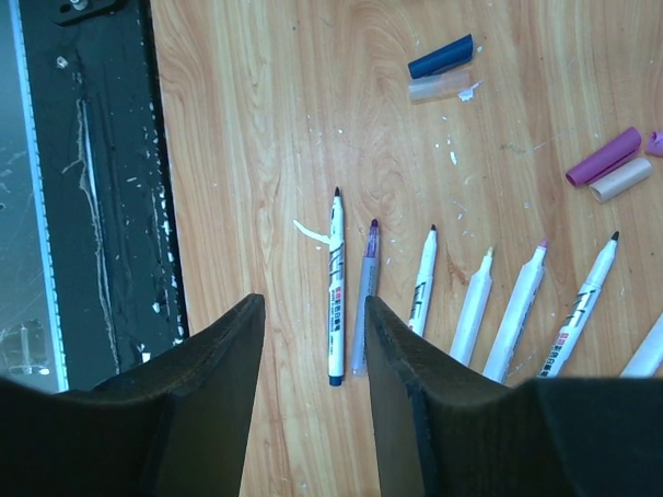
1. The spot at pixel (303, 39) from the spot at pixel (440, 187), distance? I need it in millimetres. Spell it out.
one hundred forty-four millimetres
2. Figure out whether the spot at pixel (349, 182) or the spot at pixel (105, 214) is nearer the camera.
the spot at pixel (349, 182)
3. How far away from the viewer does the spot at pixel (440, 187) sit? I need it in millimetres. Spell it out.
two hundred seventy-eight millimetres
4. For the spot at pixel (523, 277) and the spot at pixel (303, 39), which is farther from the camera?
the spot at pixel (303, 39)
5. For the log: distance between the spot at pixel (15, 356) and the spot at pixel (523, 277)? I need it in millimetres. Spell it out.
four hundred twenty-three millimetres
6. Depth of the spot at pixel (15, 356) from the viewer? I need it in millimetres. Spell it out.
three hundred seventy-six millimetres
